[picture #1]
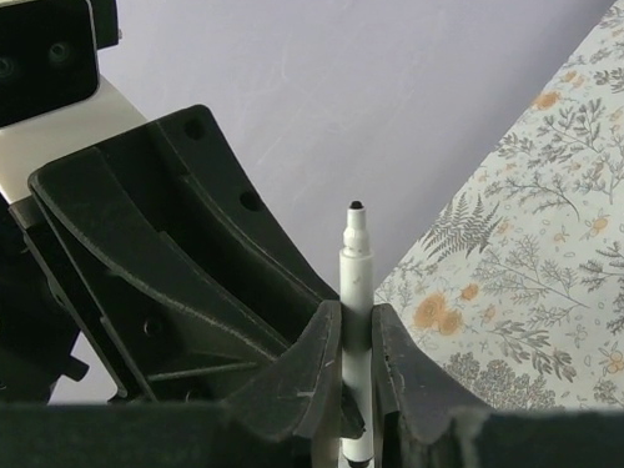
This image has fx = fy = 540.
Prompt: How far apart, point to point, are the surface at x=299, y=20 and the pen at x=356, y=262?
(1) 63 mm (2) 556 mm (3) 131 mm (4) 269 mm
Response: 2

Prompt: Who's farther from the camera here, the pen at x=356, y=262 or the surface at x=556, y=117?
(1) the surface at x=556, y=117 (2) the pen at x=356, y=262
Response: 1

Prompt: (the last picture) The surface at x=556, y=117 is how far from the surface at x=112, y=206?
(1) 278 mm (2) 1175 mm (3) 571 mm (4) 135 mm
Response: 3

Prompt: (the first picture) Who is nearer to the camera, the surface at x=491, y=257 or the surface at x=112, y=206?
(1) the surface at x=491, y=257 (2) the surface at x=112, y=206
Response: 2

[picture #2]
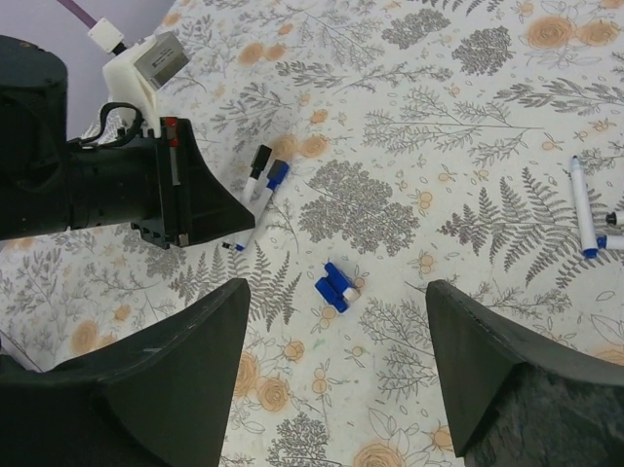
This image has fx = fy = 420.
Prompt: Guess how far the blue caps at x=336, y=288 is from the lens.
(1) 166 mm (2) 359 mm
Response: 2

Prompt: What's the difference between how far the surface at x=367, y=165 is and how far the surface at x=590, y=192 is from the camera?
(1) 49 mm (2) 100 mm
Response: 2

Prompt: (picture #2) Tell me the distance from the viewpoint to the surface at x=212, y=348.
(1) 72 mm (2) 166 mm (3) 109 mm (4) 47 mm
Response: 3

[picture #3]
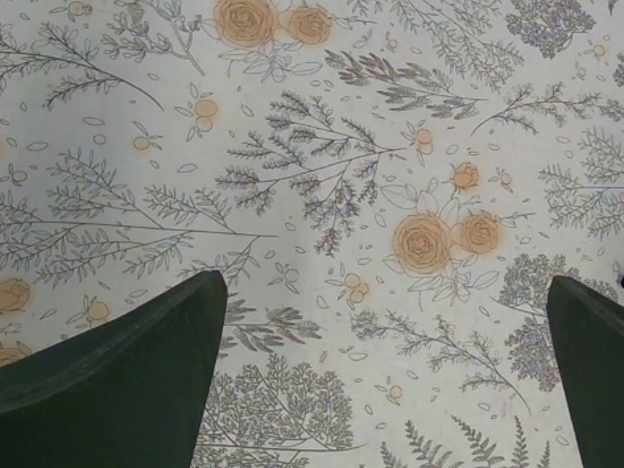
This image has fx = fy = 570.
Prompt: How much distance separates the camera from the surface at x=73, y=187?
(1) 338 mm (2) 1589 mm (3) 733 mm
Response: 1

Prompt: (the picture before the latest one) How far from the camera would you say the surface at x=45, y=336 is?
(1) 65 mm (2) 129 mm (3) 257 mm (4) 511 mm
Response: 4

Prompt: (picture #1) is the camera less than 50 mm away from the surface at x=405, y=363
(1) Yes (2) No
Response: 2

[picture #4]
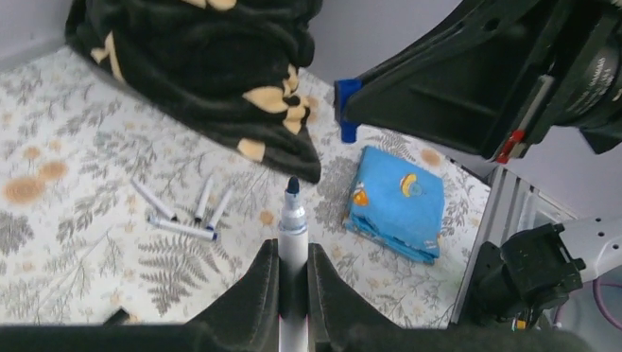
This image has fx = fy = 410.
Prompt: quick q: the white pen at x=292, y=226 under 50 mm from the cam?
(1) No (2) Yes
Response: 1

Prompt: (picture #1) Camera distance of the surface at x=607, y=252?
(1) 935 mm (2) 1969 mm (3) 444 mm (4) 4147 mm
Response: 3

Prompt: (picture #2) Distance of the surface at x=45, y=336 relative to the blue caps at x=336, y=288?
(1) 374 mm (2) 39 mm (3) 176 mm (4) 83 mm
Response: 1

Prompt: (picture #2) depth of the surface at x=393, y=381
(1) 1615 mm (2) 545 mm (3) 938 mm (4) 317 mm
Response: 4

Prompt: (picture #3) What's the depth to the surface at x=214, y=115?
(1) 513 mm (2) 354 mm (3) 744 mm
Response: 2

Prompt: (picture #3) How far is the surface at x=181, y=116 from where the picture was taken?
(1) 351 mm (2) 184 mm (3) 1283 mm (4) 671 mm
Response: 1

